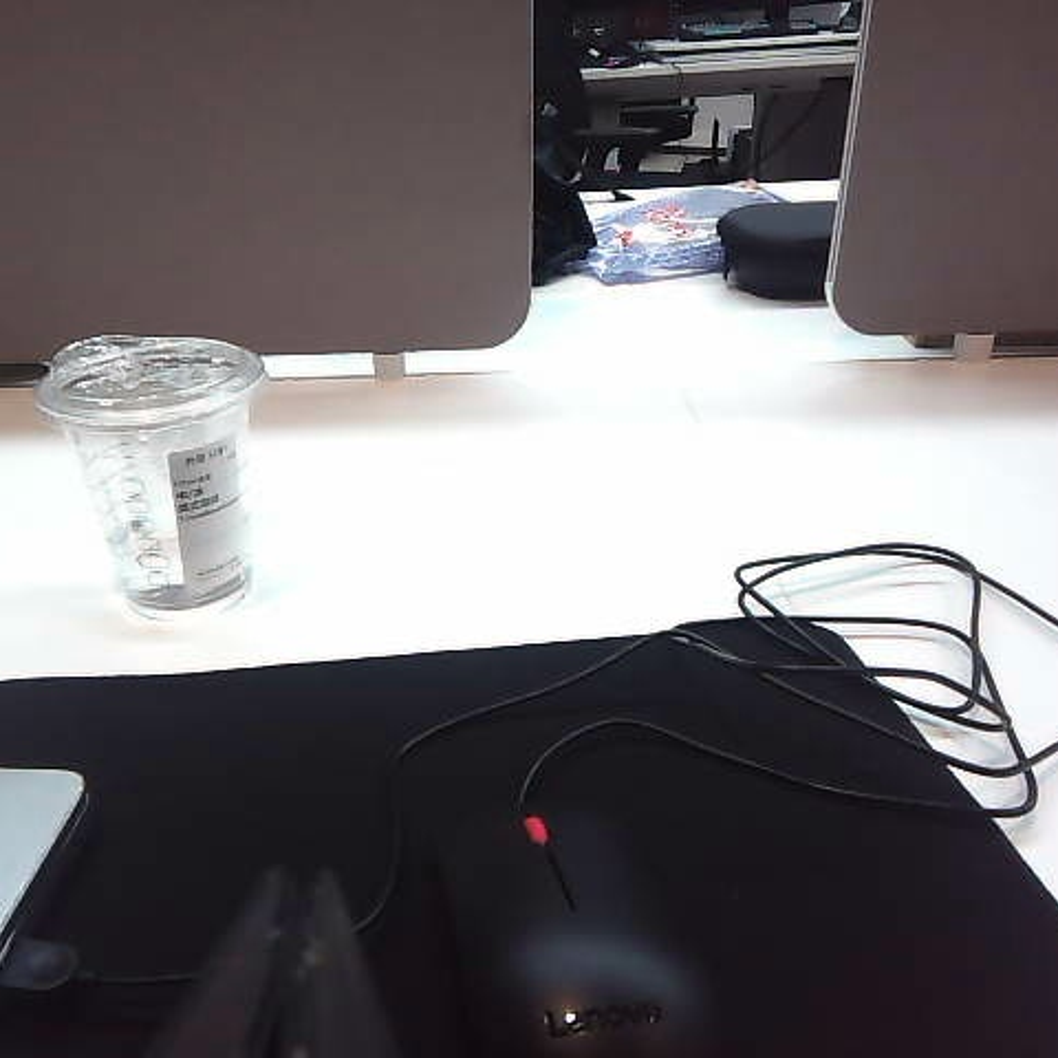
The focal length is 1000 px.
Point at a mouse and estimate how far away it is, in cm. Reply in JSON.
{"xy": [574, 968], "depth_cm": 24.0}
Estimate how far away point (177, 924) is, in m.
0.288
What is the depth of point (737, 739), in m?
0.348
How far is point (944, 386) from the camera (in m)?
0.654
